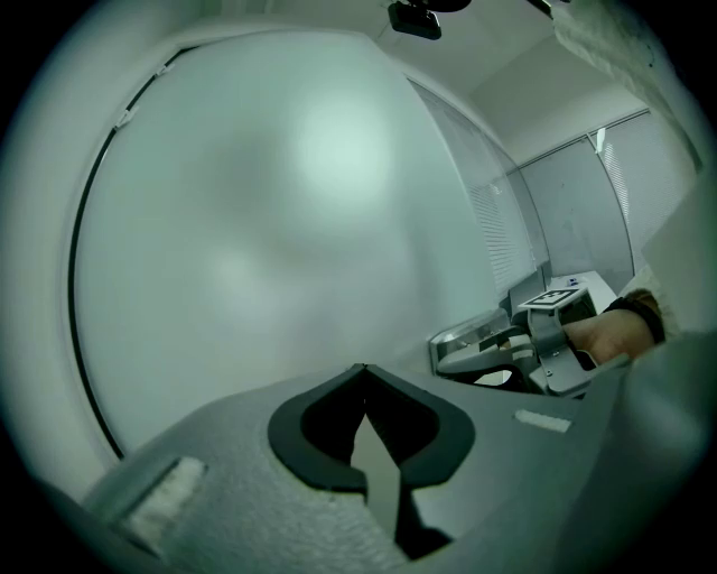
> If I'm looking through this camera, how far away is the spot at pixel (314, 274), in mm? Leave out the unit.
319
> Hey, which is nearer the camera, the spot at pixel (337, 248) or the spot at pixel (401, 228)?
spot at pixel (337, 248)
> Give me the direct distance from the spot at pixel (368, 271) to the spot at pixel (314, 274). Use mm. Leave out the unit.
115
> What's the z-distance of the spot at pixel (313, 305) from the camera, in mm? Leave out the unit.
310
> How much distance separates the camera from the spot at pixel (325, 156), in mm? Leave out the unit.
355
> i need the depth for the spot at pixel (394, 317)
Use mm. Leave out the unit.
380
